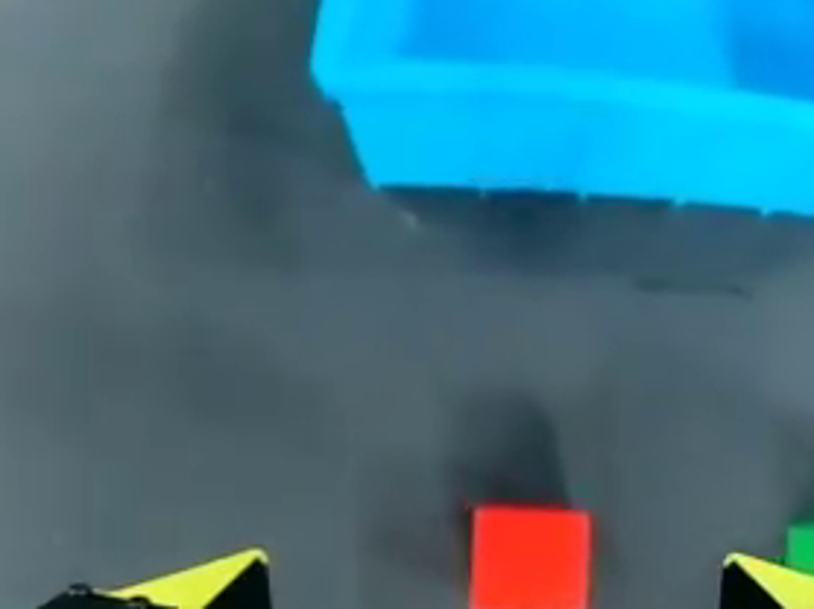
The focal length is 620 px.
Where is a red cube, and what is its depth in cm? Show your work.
Location: (531, 557)
Edges: (472, 563), (590, 563)
Size in the image = 590 - 472 = 118 px
True size ~ 3.1 cm
Depth = focal length * true size / size in the image = 620 * 3.1 / 118 = 16.3 cm
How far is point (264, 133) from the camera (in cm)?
20.9
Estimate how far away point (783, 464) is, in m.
0.192
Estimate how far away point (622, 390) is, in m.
0.194
